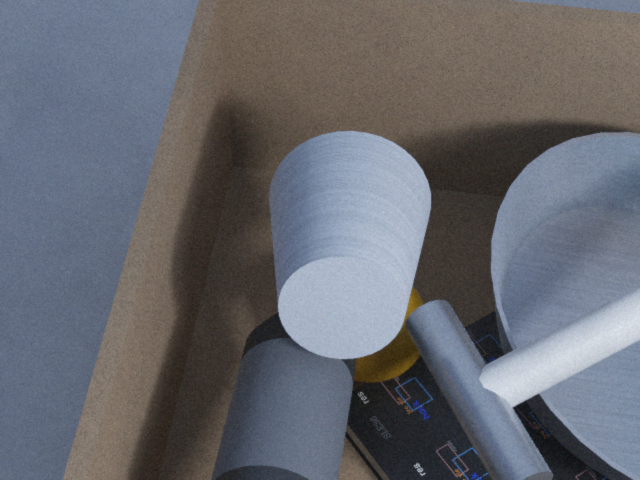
How far is it from the cup at (346, 241) over to the bottle at (285, 411)?

89 millimetres

What would you say the width of the cup is?

77 millimetres

What is the real-world size of the cup at its longest?

125 millimetres

